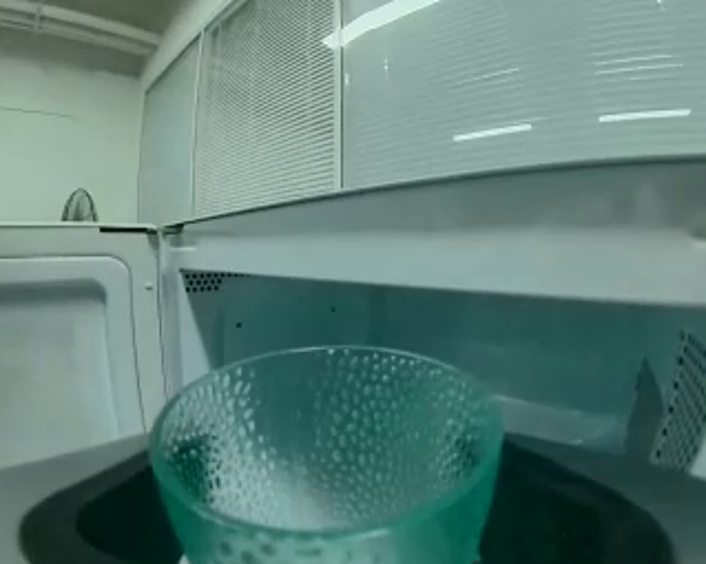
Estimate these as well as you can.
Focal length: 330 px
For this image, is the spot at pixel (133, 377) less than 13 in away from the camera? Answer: Yep
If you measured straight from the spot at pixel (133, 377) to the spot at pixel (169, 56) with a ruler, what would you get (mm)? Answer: Roughly 2680 mm
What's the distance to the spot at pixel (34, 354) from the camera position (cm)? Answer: Roughly 17.0 cm
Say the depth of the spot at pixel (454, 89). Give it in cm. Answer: Roughly 77.2 cm
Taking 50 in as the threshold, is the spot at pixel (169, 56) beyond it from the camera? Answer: Yep
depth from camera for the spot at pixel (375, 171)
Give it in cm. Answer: Roughly 94.6 cm
